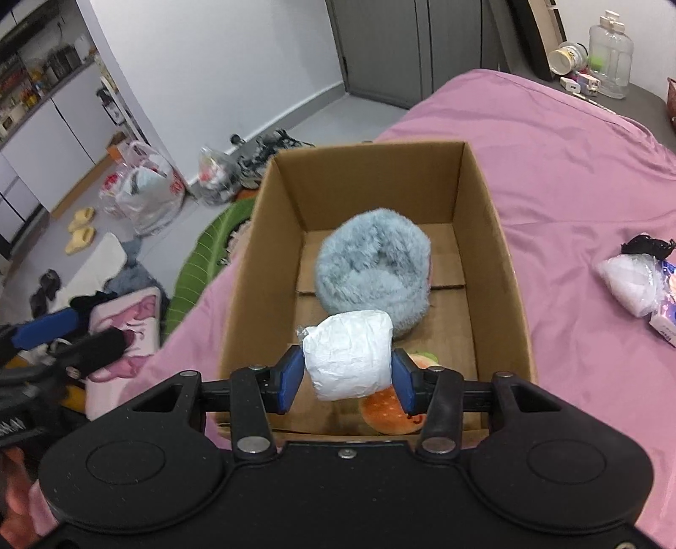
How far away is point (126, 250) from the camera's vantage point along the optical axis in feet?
3.576

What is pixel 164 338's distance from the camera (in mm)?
818

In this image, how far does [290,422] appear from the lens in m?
0.218

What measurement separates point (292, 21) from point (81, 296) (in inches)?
55.27

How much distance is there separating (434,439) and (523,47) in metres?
0.817

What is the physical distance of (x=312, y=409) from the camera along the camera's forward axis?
22.2 centimetres

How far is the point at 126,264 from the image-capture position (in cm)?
105.1

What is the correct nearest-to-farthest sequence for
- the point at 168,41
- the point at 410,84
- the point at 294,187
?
the point at 294,187 < the point at 168,41 < the point at 410,84

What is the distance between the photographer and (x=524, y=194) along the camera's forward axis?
0.293 meters

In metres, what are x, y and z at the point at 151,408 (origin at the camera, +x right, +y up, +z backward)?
(-0.055, -0.036, -0.071)

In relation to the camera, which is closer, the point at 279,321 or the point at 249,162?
the point at 279,321

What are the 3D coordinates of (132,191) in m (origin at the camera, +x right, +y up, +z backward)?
(-0.790, 0.321, -0.933)

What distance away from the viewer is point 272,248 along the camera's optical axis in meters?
0.231

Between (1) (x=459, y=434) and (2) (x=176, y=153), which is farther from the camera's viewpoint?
(2) (x=176, y=153)

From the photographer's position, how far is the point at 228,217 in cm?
106.6

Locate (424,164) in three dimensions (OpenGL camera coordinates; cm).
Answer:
(6.2, 9.2, -23.7)

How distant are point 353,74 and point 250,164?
0.783m

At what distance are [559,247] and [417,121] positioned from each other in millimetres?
251

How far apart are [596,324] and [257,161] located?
1.091m

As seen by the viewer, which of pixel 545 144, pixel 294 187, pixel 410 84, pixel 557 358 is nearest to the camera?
pixel 557 358

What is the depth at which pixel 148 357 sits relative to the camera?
0.721 m

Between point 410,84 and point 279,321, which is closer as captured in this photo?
point 279,321

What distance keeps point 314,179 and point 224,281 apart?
138mm
